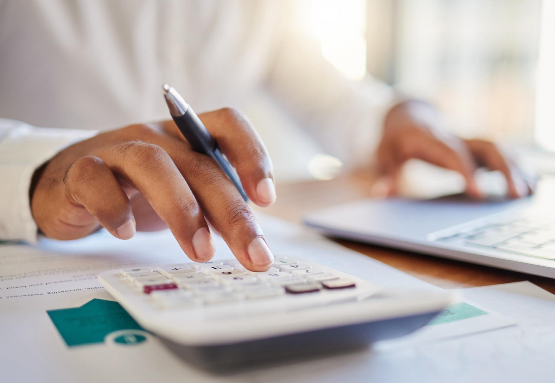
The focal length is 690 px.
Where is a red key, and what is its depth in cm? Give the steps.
Location: (158, 287)
Opposite edges: (142, 289), (176, 284)
Apparent size = √((176 - 142)² + (289 - 284)²) = 34 px
Physical size ≈ 1.5 cm
Distance from the camera = focal length · physical size / apparent size = 690 · 1.5 / 34 = 30.4 cm
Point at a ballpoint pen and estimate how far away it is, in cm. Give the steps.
Location: (197, 133)
Opposite edges: (162, 87), (247, 200)
Apparent size = √((247 - 162)² + (200 - 87)²) = 141 px
Physical size ≈ 8.4 cm
Distance from the camera = focal length · physical size / apparent size = 690 · 8.4 / 141 = 41.1 cm
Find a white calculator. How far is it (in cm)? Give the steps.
Location: (264, 308)
Opposite edges: (106, 289), (439, 311)
Apparent size = √((439 - 106)² + (311 - 289)²) = 334 px
Physical size ≈ 13.6 cm
Distance from the camera = focal length · physical size / apparent size = 690 · 13.6 / 334 = 28.1 cm
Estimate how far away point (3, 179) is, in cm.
46.8
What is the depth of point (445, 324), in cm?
32.1
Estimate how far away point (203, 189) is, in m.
0.389
